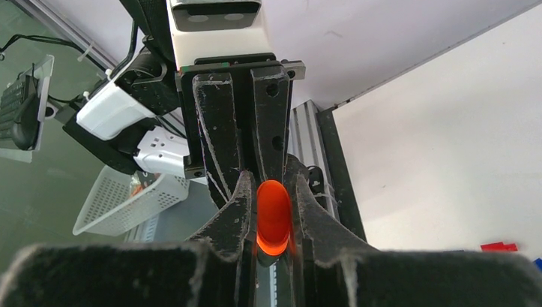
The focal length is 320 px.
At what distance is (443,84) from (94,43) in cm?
67.3

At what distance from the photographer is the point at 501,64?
1.513 feet

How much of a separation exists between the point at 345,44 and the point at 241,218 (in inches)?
25.30

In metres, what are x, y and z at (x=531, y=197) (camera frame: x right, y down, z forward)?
(0.294, 0.049, 0.353)

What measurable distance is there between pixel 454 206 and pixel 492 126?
0.124 meters

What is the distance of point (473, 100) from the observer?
0.459 metres

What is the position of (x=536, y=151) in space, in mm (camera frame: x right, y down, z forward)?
(318, -3, 374)

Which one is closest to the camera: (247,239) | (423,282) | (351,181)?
(423,282)

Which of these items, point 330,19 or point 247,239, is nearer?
point 247,239

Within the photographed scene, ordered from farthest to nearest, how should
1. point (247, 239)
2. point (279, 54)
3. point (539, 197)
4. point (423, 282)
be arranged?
point (279, 54), point (539, 197), point (247, 239), point (423, 282)

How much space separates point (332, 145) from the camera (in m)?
0.583

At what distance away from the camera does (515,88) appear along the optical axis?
429 millimetres

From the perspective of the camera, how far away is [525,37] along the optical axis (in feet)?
1.515

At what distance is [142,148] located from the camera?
19.10 inches

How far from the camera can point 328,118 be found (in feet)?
2.058

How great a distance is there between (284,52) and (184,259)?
679 mm

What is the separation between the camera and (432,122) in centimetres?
48.1

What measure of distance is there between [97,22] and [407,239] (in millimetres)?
677

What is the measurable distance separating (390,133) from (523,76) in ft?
0.639

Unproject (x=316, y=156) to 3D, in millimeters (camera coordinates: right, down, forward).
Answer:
(84, 5, 587)

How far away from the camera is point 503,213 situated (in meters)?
0.362

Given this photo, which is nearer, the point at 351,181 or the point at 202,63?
the point at 202,63

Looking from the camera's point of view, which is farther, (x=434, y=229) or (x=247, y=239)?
(x=434, y=229)
